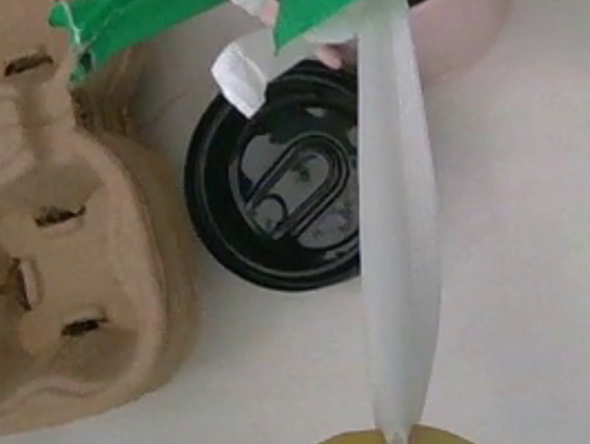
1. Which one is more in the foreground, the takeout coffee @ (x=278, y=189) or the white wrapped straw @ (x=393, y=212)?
the white wrapped straw
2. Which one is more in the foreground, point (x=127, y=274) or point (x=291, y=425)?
point (x=127, y=274)
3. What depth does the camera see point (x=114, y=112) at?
346mm
